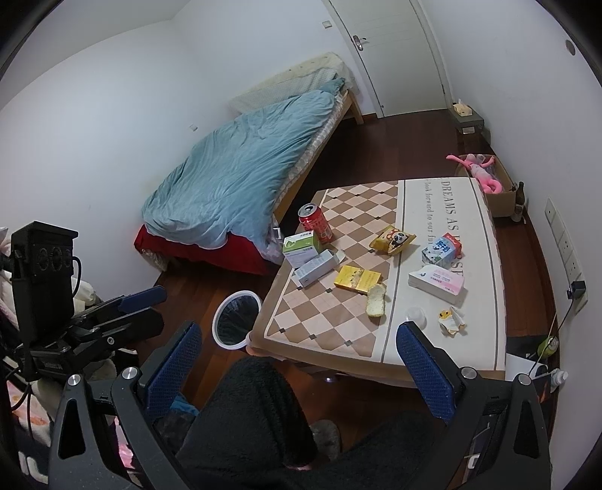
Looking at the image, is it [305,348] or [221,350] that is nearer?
[305,348]

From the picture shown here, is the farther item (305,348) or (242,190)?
(242,190)

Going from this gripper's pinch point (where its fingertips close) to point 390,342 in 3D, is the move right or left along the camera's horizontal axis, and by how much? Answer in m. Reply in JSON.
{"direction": "right", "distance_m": 0.173}

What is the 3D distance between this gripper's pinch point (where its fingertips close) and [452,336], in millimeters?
374

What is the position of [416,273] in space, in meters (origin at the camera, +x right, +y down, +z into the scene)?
(0.238, 0.037, 0.432)

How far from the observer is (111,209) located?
1478mm

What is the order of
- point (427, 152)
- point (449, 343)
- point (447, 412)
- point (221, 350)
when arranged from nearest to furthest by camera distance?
1. point (447, 412)
2. point (449, 343)
3. point (221, 350)
4. point (427, 152)

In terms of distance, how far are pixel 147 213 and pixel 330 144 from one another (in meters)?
1.86

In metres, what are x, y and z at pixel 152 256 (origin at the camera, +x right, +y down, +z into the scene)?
(-1.328, 0.005, 1.786)

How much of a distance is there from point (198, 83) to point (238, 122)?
97.0 cm

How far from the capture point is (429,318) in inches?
15.43

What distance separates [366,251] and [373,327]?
20.9 centimetres

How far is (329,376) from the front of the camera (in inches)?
31.65

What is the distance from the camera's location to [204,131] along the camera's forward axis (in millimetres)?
2290

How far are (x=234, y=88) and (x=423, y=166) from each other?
2484 mm

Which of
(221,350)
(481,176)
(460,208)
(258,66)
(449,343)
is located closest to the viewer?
(449,343)

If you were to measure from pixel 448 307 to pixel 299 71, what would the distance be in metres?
2.66

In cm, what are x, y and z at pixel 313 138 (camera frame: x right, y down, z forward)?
(8.3, -69.7, 125.7)

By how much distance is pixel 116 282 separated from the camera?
60.36 inches

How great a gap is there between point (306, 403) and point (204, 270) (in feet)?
4.24

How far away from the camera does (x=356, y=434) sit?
617 millimetres

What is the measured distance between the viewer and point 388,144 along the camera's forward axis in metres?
1.74

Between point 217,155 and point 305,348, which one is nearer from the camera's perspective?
point 305,348

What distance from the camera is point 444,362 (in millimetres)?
71

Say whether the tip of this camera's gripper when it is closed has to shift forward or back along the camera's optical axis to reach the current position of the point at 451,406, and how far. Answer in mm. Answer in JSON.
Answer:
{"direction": "back", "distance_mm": 75}

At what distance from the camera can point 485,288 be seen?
0.36 metres

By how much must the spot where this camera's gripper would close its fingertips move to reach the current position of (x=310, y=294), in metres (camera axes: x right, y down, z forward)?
(0.024, 0.060, 0.437)
